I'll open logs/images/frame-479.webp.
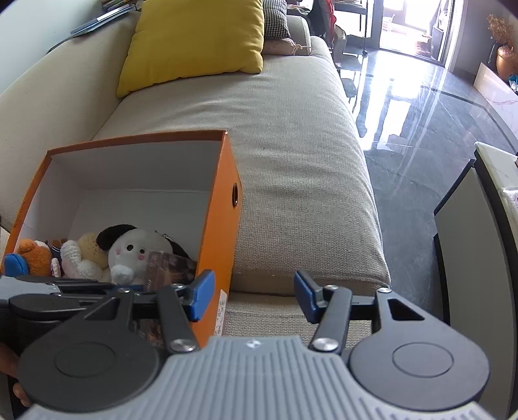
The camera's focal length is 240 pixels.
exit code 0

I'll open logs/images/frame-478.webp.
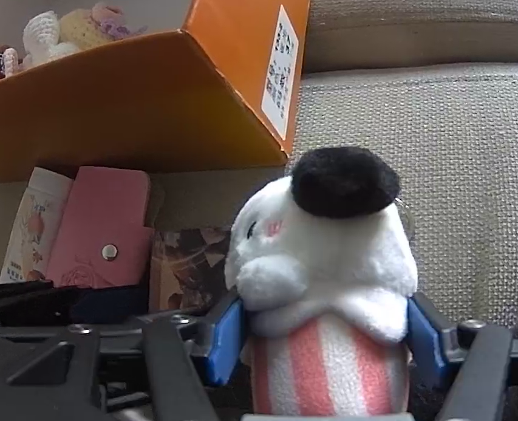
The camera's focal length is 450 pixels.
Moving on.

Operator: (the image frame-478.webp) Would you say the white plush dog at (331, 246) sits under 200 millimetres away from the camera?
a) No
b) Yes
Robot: b) Yes
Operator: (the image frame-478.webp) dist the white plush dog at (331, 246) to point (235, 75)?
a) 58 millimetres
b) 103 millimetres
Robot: b) 103 millimetres
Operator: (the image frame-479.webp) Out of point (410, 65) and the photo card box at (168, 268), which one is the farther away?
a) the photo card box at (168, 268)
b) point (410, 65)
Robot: b) point (410, 65)
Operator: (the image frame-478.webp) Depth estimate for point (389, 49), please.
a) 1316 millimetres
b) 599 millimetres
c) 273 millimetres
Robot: c) 273 millimetres
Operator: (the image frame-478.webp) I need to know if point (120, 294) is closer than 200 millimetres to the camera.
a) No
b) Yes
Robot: a) No
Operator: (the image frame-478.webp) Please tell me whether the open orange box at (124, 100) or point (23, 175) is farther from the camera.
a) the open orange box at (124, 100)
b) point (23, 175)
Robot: b) point (23, 175)
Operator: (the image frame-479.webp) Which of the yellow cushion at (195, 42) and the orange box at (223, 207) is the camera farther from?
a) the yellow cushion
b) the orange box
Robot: a) the yellow cushion
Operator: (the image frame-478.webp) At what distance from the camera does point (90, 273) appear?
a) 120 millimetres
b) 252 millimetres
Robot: b) 252 millimetres
